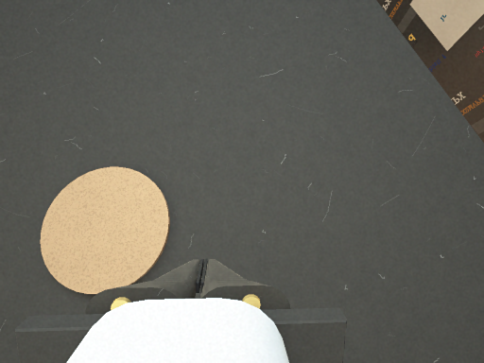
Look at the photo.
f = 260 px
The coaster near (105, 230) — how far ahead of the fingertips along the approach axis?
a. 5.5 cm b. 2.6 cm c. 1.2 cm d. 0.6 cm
a
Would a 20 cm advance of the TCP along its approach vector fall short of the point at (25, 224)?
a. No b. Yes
a
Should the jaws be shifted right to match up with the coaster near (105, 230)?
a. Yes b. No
b
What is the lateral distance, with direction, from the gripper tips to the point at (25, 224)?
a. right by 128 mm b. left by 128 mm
b
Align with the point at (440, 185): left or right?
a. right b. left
a
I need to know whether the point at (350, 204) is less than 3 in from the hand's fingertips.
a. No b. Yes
a
